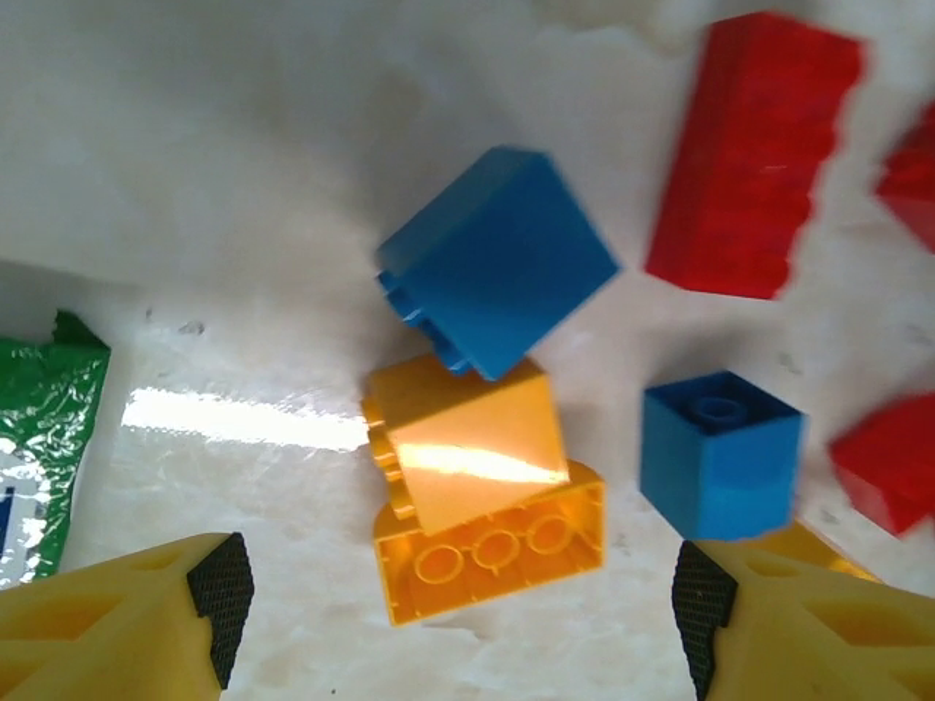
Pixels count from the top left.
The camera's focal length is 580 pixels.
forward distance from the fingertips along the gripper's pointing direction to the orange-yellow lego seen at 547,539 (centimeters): 5.5
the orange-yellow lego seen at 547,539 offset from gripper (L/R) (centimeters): right by 2.4
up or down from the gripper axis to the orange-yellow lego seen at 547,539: down
